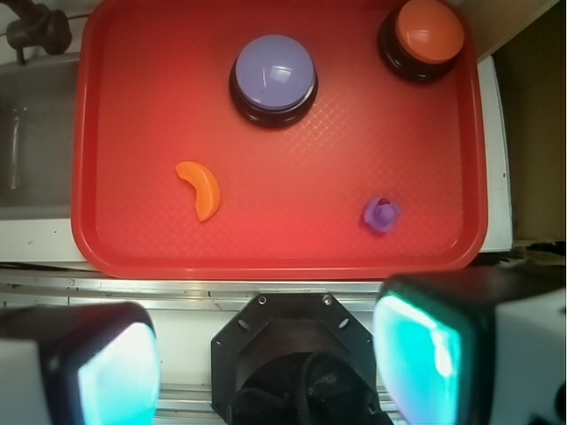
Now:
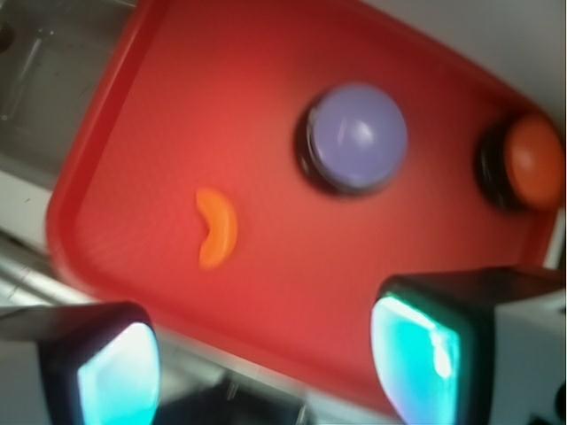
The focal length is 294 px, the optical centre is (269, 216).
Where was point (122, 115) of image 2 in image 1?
[100, 138]
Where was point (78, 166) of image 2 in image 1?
[82, 185]
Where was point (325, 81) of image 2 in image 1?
[237, 49]
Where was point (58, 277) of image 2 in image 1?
[101, 275]
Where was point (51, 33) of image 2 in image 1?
[25, 109]
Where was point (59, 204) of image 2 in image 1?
[79, 219]
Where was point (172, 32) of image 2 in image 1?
[112, 65]
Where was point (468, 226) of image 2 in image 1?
[399, 106]
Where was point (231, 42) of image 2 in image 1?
[157, 53]
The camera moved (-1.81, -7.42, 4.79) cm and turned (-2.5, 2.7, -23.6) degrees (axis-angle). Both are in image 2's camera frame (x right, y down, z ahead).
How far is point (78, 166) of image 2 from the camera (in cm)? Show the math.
In image 1: (82, 185)
Lens distortion: too large to triangulate
Depth by eye ≈ 21.1 cm
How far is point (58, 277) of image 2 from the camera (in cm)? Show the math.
In image 1: (101, 275)
Lens distortion: too large to triangulate
Depth by eye ≈ 21.8 cm
